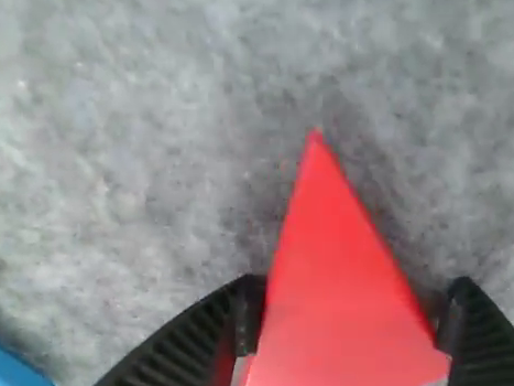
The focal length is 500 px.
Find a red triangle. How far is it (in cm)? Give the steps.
Position in the image: (347, 344)
Endpoints: (267, 296), (431, 341)
Span in pixels = √((431 - 267)² + (341 - 296)²) = 170 px
Physical span ≈ 3.8 cm
Distance from the camera = focal length × physical span / span in pixels = 500 × 3.8 / 170 = 11.2 cm
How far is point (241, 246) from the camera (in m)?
0.10
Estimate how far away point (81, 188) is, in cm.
10.1
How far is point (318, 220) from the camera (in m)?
0.10
